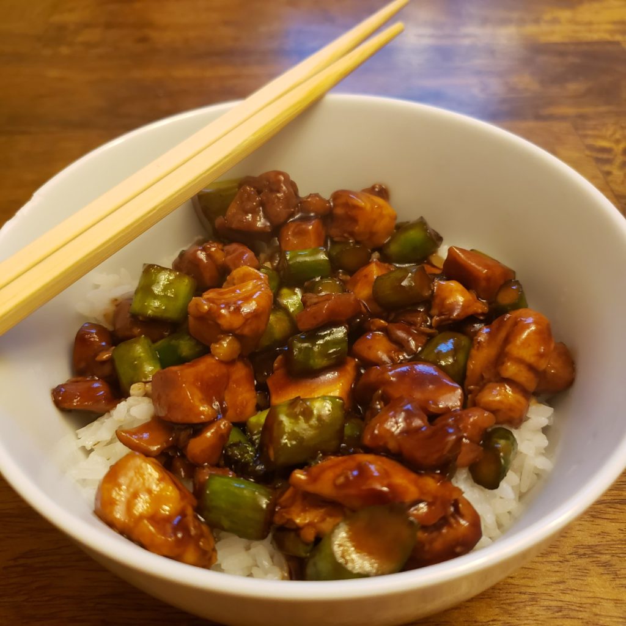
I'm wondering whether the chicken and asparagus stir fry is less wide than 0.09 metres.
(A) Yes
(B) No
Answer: B
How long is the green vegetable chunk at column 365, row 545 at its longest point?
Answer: 0.025 metres
